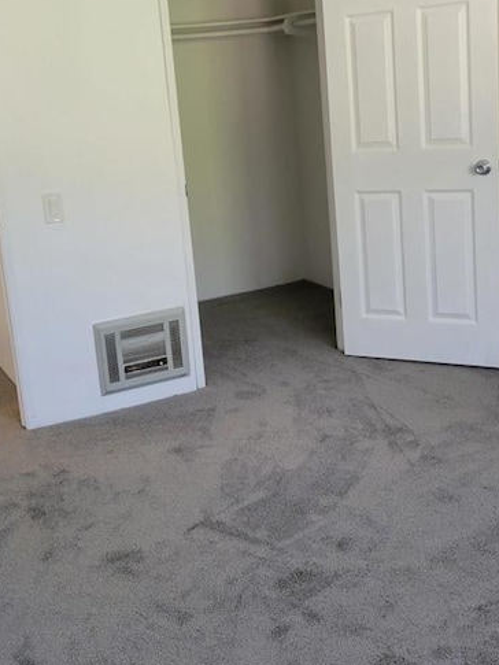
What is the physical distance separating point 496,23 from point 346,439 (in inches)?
75.5

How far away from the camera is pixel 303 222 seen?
19.2ft

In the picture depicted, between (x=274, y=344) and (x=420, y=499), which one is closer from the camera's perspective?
(x=420, y=499)

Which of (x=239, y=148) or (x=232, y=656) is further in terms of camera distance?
(x=239, y=148)

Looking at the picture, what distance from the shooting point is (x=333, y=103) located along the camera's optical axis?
402 centimetres

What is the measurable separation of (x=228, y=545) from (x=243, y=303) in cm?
288

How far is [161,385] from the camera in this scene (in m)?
3.97

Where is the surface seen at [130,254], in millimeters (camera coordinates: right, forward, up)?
(-533, 3769, 351)

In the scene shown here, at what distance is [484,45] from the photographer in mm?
3653

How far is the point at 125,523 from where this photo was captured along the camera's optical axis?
290 centimetres

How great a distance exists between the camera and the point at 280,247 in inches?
230

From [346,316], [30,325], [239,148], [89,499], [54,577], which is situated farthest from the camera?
[239,148]

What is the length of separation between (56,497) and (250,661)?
118cm

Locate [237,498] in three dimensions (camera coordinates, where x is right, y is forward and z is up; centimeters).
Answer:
(-4, 301, -58)

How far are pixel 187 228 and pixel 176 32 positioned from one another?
6.15 ft

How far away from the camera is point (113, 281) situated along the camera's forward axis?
3756 mm

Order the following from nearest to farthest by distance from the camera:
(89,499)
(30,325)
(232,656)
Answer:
(232,656) → (89,499) → (30,325)

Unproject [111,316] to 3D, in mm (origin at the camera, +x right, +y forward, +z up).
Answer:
(-619, 3785, 75)

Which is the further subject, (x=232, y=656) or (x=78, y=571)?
(x=78, y=571)

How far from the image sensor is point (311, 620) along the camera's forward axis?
2.32 m

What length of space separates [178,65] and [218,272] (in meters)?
1.38

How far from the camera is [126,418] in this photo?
12.4ft

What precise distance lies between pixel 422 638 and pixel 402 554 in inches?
15.3
